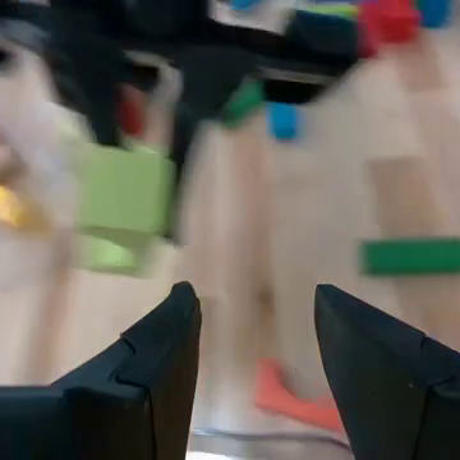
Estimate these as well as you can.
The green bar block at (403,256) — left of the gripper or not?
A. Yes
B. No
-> B. No
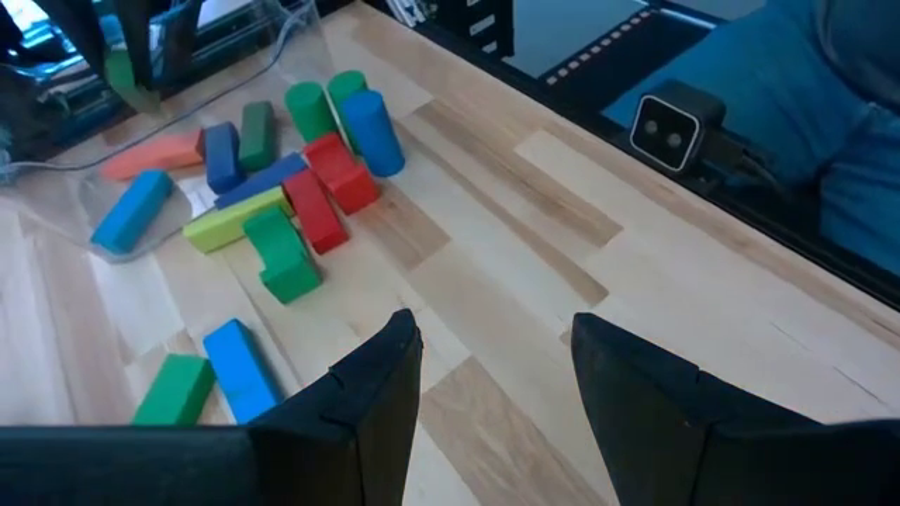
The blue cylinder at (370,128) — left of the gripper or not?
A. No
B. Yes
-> B. Yes
